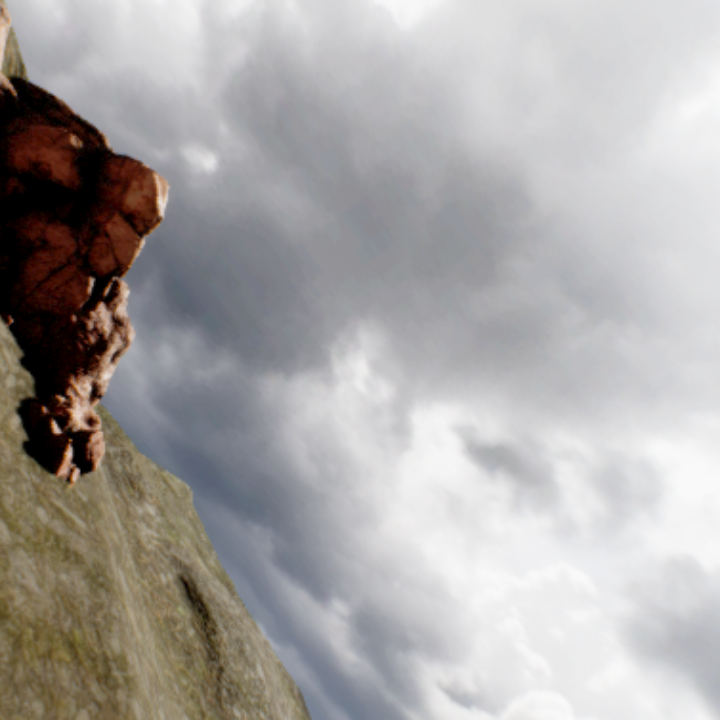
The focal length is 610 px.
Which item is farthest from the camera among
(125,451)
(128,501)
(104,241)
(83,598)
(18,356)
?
(125,451)

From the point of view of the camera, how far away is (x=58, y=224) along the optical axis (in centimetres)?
2207

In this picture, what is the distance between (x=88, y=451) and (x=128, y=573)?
5.44m

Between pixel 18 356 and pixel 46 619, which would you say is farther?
pixel 18 356

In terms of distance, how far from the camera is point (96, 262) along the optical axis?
2297 cm

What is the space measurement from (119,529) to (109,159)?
50.2 feet

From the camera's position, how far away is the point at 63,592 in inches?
647

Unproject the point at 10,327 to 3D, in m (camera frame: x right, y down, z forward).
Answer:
(-12.80, -1.17, 21.50)

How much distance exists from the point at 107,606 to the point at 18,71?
20816 mm

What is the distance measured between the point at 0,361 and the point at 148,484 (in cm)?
3115

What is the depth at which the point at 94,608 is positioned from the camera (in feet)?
57.2

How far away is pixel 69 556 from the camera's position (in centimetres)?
1772

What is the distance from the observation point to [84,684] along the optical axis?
49.3 ft

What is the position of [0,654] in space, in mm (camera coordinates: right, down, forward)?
(-7964, 6490, 12952)

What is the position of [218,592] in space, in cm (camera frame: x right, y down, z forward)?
(-1081, 1753, 4521)

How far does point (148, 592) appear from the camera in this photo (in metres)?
35.0

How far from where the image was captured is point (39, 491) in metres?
18.1

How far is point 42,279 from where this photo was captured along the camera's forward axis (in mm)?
22122

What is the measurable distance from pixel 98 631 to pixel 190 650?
66.6 ft

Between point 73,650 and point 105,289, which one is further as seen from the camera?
point 105,289

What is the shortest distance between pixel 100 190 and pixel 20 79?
221 inches

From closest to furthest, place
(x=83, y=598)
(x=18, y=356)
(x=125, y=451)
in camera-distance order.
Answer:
(x=83, y=598) → (x=18, y=356) → (x=125, y=451)

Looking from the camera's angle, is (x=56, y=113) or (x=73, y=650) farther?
(x=56, y=113)
